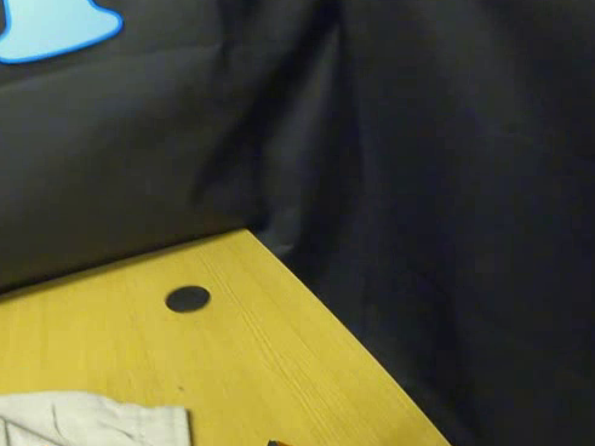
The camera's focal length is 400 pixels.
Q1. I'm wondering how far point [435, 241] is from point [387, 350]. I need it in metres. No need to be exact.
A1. roughly 0.27 metres

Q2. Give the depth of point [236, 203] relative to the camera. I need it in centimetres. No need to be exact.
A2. Roughly 58 centimetres.

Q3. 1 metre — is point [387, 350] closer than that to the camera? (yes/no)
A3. Yes.

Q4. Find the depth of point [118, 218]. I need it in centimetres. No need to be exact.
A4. Maybe 48 centimetres.

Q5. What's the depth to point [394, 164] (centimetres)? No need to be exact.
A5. It's roughly 65 centimetres from the lens.

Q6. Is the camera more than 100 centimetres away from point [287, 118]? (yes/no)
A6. No.

